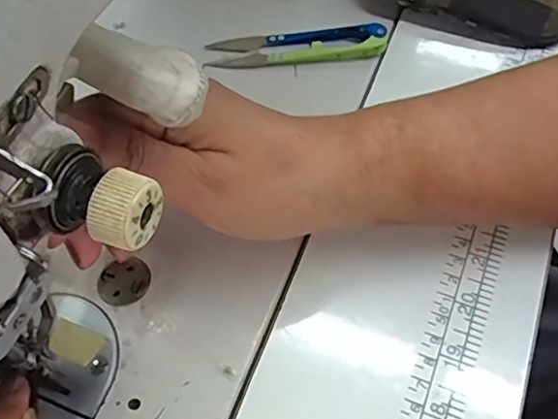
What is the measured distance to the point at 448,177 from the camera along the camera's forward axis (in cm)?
23.4

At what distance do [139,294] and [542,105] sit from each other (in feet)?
0.632

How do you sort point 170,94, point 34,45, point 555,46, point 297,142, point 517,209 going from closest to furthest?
point 34,45, point 170,94, point 297,142, point 517,209, point 555,46

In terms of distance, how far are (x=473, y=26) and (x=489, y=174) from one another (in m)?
0.134

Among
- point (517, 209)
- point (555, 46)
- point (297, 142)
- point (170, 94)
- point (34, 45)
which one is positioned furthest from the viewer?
point (555, 46)

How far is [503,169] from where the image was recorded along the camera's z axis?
0.234 metres

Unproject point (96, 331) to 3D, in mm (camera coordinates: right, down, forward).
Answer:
(-82, 54, 266)

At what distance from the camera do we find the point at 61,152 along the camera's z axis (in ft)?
0.513

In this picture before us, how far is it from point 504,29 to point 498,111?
0.376ft

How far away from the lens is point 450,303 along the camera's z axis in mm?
263

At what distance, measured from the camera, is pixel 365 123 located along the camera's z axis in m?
0.237

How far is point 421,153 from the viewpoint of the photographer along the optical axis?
0.761 feet

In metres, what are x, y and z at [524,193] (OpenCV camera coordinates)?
(0.100, -0.007, 0.242)

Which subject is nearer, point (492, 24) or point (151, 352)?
point (151, 352)

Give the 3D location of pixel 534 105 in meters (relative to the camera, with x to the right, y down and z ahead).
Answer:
(0.103, -0.042, 0.238)

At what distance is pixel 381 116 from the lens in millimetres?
238

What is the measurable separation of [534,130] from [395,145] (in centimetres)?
5.6

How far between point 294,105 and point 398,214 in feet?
0.391

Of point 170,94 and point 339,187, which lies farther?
point 339,187

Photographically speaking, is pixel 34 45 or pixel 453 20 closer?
pixel 34 45

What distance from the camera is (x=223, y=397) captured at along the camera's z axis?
250 mm

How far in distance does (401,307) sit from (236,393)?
0.263ft

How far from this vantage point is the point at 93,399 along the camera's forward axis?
0.253 m
